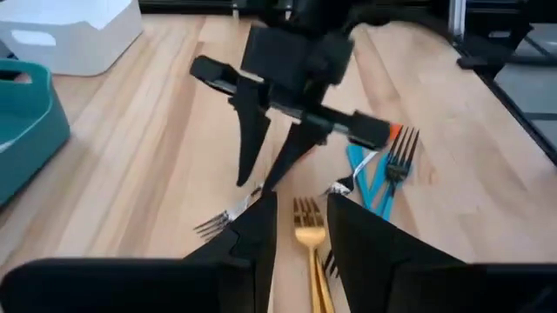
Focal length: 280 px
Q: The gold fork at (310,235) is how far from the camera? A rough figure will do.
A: 25 cm
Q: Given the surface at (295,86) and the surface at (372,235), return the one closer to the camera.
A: The surface at (372,235)
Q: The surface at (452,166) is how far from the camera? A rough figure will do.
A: 33 cm
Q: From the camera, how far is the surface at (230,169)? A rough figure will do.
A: 31 cm
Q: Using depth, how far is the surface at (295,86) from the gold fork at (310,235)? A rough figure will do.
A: 13 cm
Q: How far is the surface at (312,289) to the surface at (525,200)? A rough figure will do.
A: 25 cm
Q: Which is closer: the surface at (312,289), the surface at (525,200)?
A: The surface at (312,289)
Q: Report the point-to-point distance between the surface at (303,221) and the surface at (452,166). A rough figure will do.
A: 20 cm
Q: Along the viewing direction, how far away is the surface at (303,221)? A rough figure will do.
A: 26 cm
